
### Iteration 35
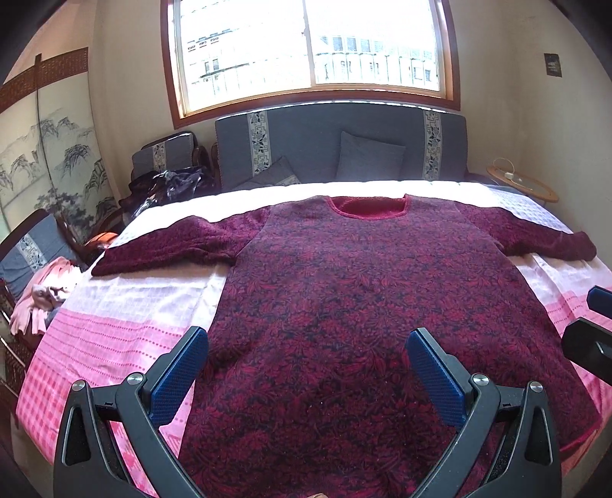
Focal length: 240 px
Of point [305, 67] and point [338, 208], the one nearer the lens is point [338, 208].
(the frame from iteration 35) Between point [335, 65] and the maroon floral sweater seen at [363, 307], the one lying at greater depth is point [335, 65].

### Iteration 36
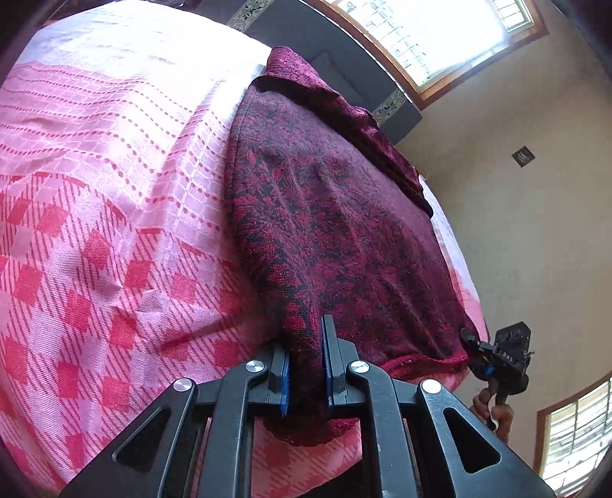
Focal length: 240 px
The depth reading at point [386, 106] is 1182 millimetres.
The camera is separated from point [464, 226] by 1563 millimetres.
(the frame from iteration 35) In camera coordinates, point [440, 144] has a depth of 1099 millimetres.
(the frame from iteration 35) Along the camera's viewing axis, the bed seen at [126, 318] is 271 millimetres out.
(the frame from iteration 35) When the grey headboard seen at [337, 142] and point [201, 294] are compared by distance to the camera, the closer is point [201, 294].
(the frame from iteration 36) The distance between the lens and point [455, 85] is 1122 millimetres.
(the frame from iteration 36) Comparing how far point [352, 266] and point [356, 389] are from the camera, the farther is point [352, 266].
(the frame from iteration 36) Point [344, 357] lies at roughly 83 millimetres from the camera.
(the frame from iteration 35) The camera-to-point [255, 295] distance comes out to 271 millimetres.
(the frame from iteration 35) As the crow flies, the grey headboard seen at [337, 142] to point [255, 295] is 1156 millimetres.
